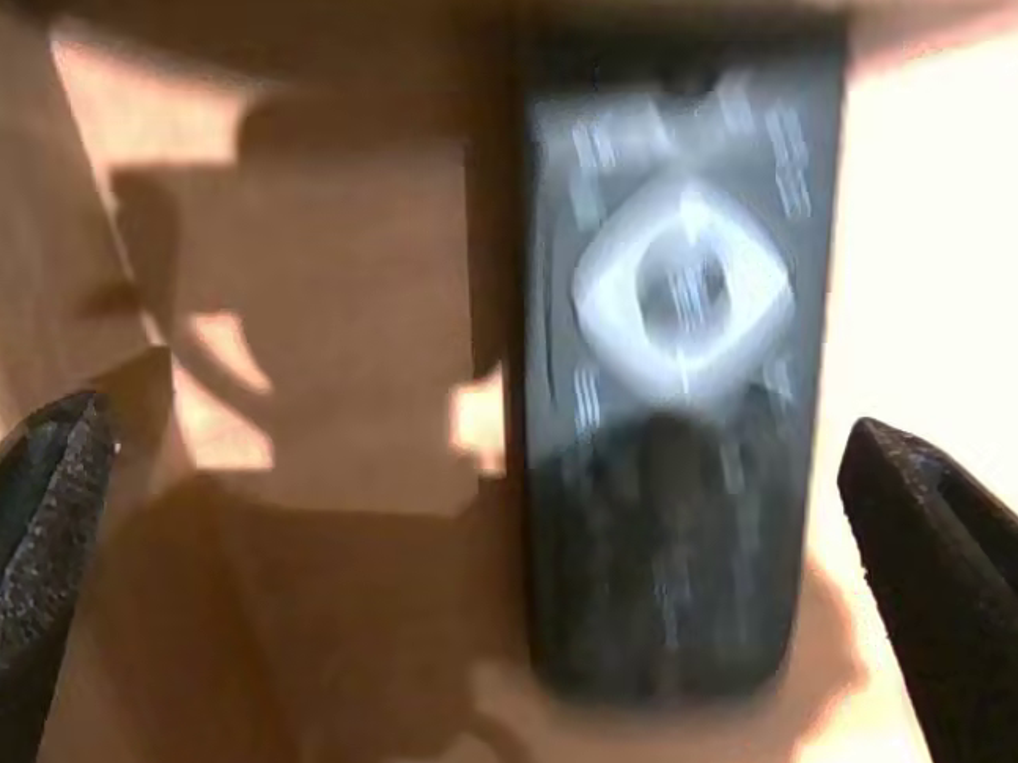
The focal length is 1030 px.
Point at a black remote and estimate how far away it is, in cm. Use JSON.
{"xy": [682, 123], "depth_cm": 15.6}
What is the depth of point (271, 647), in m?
0.205
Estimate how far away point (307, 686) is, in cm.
20.7
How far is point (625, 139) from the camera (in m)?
0.156
